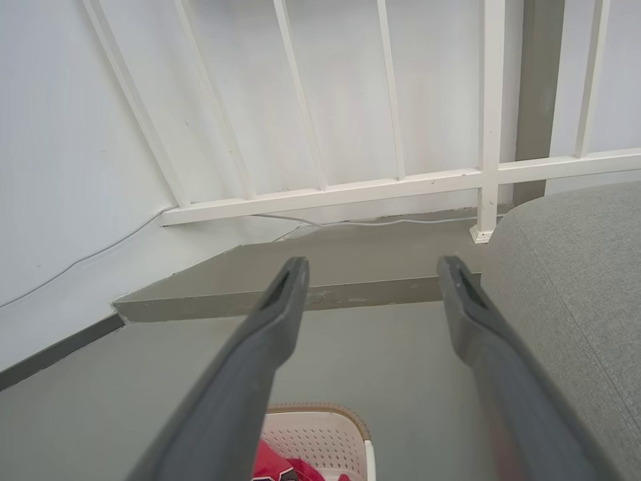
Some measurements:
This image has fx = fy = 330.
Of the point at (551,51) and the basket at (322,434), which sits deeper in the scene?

point at (551,51)

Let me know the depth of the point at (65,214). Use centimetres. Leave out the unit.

83.2

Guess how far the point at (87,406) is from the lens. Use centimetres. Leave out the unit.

74.7

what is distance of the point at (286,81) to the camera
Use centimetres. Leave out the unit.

91.8

